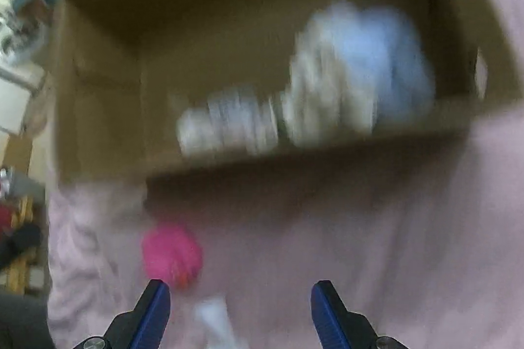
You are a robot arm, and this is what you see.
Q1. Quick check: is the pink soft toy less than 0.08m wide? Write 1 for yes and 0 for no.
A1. 1

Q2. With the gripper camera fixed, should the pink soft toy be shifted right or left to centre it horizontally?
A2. Right.

